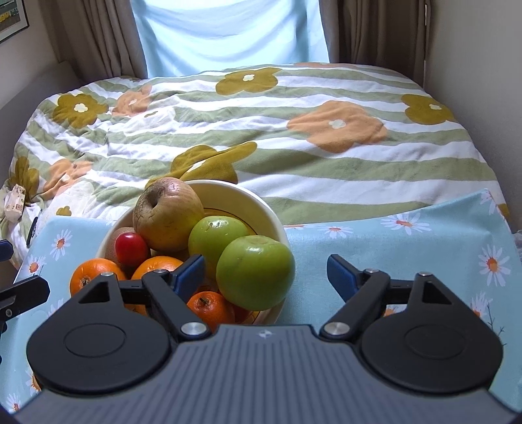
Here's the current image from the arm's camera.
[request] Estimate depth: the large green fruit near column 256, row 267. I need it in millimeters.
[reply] About 141 mm
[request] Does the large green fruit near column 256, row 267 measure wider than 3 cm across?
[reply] Yes
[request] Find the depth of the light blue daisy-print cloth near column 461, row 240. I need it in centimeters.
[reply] About 20 cm
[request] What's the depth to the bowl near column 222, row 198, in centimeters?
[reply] About 25 cm
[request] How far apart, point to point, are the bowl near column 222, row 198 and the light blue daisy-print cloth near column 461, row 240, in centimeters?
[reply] About 27 cm
